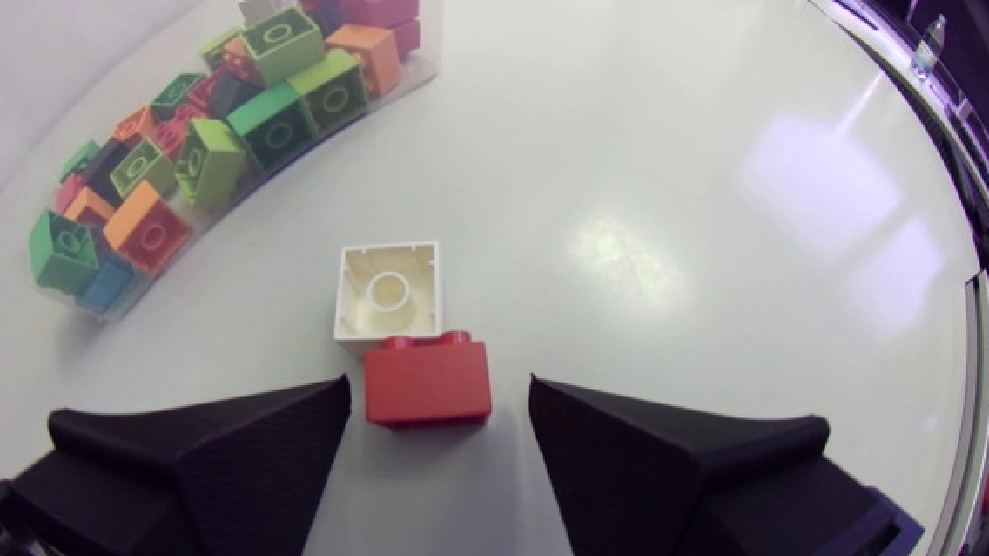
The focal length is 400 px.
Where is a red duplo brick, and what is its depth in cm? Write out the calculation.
Position in the image: (427, 379)
Opposite edges: (365, 380), (489, 376)
Apparent span = √((489 - 365)² + (380 - 376)²) = 124 px
Actual span ≈ 3.2 cm
Depth = focal length · actual span / apparent span = 400 · 3.2 / 124 = 10.3 cm
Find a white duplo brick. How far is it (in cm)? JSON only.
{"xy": [389, 291], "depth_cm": 12.0}
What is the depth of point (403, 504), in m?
0.11
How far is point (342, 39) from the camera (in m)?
0.14
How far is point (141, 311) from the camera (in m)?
0.15
